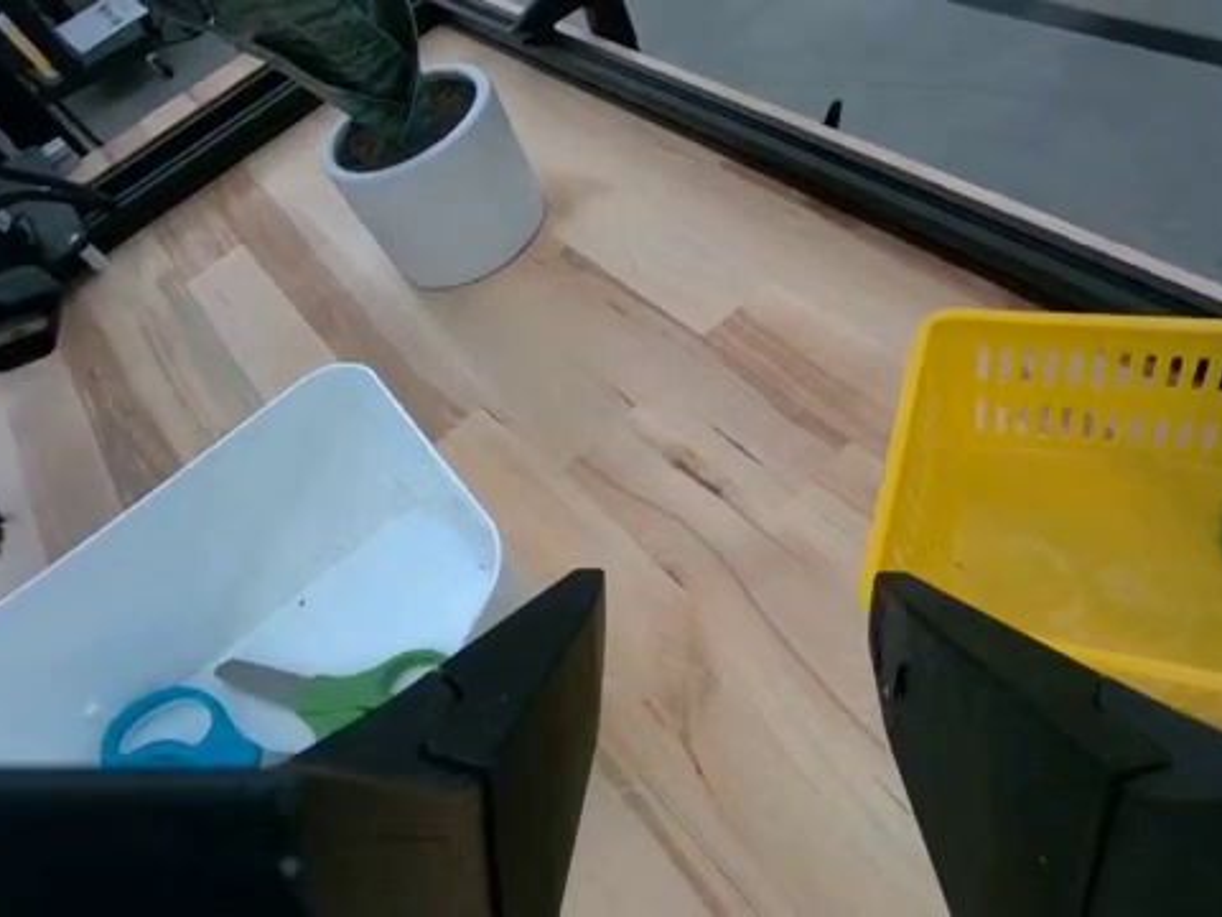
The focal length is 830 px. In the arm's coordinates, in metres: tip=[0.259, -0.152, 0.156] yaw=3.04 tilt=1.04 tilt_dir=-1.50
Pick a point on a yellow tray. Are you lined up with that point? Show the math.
Yellow tray: at (1045, 551)
Going straight down, the gripper lands at: (860, 872)
Gap right in the image ≈ 0.075 m
Gap up in the image ≈ 0.093 m
Image right, in the arm's axes = (cos(yaw), sin(yaw)) = (cos(3.04), sin(3.04)) = (-0.995, 0.101)
Image up, in the arm's axes = (-sin(yaw), cos(yaw)) = (-0.101, -0.995)
Move = gap right × image right + gap up × image up = 0.075 × (-0.995, 0.101) + 0.093 × (-0.101, -0.995) = (-0.084, -0.085) m
Target = tip + move = (0.259, -0.152) + (-0.084, -0.085) = (0.175, -0.237) m
Length of the move = √((-0.084)² + (-0.085)²) = 0.120 m
Lined up (within 0.02 m)? 0.120 ≥ 0.02, so no
